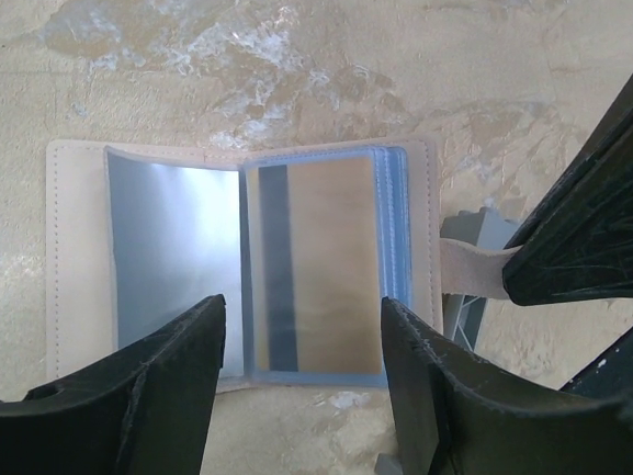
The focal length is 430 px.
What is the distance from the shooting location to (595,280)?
0.118 metres

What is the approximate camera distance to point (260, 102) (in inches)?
7.71

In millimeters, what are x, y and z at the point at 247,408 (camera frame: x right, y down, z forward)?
(-30, 75, 187)

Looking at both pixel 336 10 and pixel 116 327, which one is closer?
pixel 116 327

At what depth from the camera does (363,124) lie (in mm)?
214

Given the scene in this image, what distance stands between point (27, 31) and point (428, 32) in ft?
0.614

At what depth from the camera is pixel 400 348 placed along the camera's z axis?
4.41 inches

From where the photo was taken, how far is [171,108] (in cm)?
18.2

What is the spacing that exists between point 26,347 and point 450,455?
158mm

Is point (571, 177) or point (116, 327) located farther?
point (116, 327)

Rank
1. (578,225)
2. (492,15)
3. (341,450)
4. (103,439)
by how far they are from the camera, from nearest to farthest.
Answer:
1. (103,439)
2. (578,225)
3. (341,450)
4. (492,15)

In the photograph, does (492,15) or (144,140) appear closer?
(144,140)

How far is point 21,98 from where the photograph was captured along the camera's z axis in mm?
163

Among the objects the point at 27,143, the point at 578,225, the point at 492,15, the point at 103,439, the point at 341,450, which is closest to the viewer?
the point at 103,439

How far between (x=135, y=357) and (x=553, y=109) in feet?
0.899

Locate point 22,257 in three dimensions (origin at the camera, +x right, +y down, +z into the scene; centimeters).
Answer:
(-11.0, 0.7, 16.1)

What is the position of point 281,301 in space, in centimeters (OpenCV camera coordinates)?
(-1.5, 2.6, 17.8)

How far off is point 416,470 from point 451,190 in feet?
0.542

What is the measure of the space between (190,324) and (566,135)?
0.259 metres

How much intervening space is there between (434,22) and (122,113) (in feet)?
0.557

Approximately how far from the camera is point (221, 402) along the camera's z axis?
0.603 feet

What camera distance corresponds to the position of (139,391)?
0.078m

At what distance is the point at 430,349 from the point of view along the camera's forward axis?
9.6 cm
